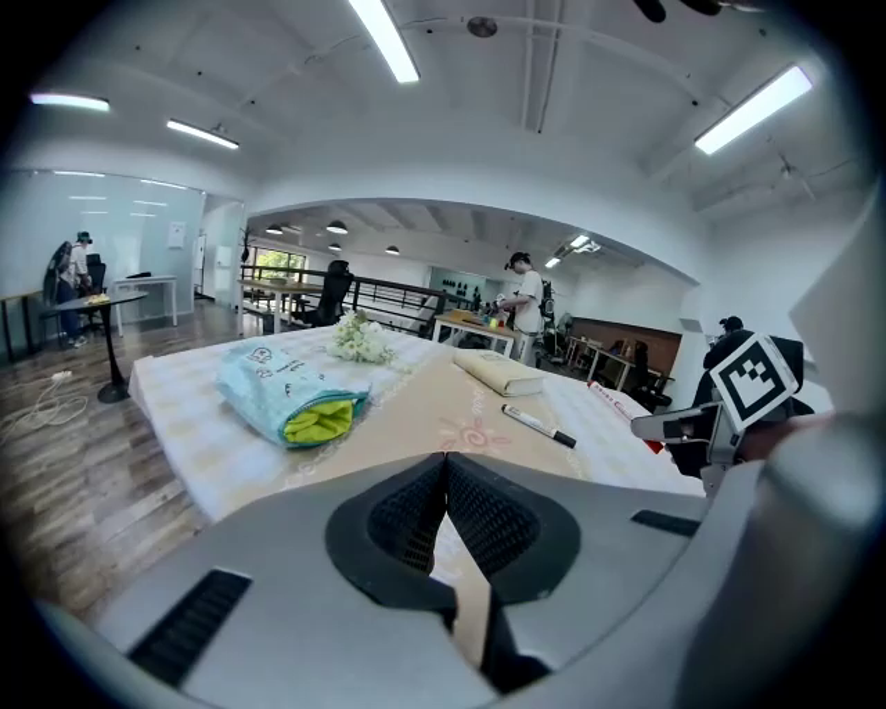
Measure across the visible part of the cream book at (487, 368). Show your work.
True span ≈ 25.8 cm
Edges: (454, 354), (539, 391)
Span in the image = √((539 − 454)² + (391 − 354)²) = 93 px
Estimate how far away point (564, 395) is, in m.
0.547
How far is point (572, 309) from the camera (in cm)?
493.5
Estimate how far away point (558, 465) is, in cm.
25.3
